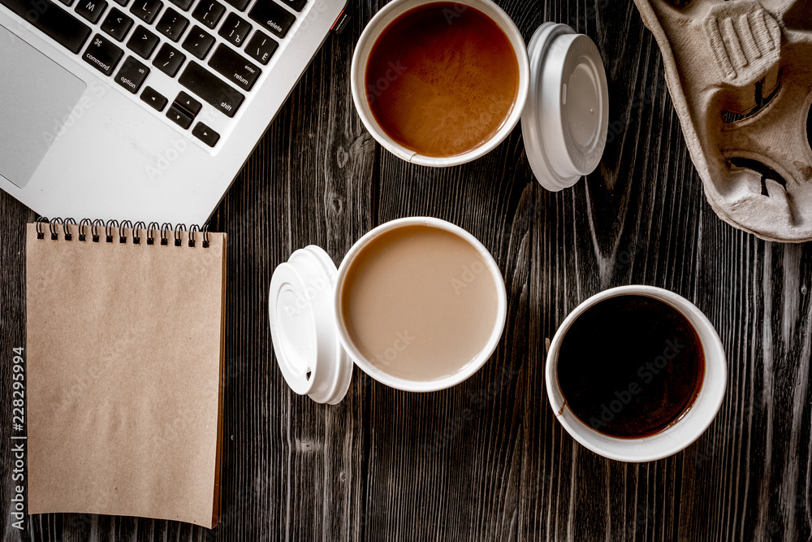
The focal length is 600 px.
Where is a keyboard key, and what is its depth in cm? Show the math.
Position in the image: (211, 88)
Edge pixels: (183, 70), (239, 107)
Size in pixels = sqrt((239 - 183)**2 + (107 - 70)**2) = 67 px
Actual size ~ 3.6 cm
Distance from the camera = focal length * actual size / size in pixels = 600 * 3.6 / 67 = 32.2 cm
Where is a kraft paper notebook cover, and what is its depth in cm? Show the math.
Position in the image: (123, 370)
Edge pixels: (123, 223), (131, 513)
Size in pixels = sqrt((131 - 123)**2 + (513 - 223)**2) = 290 px
Actual size ~ 16.9 cm
Distance from the camera = focal length * actual size / size in pixels = 600 * 16.9 / 290 = 35.0 cm
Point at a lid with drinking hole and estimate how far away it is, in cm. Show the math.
Position in the image: (565, 106)
Edge pixels: (562, 188), (565, 24)
Size in pixels = sqrt((565 - 562)**2 + (188 - 24)**2) = 164 px
Actual size ~ 8.6 cm
Distance from the camera = focal length * actual size / size in pixels = 600 * 8.6 / 164 = 31.5 cm
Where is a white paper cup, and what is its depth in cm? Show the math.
Position in the image: (672, 431)
Edge pixels: (563, 427), (723, 352)
Size in pixels = sqrt((723 - 563)**2 + (427 - 352)**2) = 177 px
Actual size ~ 8.7 cm
Distance from the camera = focal length * actual size / size in pixels = 600 * 8.7 / 177 = 29.5 cm
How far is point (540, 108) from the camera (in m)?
0.306
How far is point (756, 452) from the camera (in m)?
0.347
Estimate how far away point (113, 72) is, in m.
0.329
